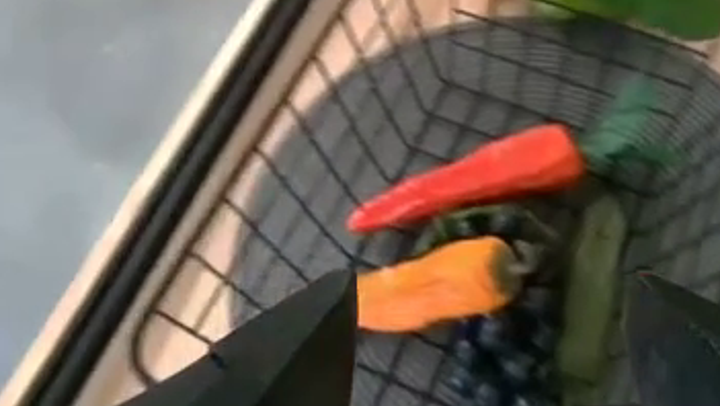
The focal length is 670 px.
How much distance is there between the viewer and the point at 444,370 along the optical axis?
38.0cm

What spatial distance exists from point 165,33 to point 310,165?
51.22 inches

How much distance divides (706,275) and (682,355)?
0.340 m

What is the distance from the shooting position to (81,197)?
146.2cm

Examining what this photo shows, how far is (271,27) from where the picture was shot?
0.493 m

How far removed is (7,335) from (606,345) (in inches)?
50.73

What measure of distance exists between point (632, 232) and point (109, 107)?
1384mm

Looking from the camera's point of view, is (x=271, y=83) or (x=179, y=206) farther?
(x=271, y=83)

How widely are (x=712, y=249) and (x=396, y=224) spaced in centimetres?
19.5

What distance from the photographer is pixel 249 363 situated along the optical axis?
0.241ft

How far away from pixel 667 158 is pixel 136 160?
1.262 m

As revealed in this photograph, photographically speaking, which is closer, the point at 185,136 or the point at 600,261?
the point at 600,261

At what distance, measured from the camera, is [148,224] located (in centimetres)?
44.4

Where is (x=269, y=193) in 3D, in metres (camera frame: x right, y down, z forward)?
(-0.058, -0.006, 0.448)

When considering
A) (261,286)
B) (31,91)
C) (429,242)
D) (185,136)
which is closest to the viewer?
(429,242)

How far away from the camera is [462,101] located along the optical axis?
0.452m

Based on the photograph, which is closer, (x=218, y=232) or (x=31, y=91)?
(x=218, y=232)

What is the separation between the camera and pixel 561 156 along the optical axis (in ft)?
1.238

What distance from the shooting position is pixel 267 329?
3.29 inches

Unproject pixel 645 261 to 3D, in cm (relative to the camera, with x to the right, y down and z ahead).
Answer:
(17.3, 3.6, 38.7)

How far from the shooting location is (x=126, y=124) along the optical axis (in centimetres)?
152.7

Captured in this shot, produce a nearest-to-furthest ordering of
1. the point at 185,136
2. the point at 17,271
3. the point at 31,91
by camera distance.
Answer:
the point at 185,136, the point at 17,271, the point at 31,91

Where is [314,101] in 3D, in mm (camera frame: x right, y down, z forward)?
(-30, -71, 472)
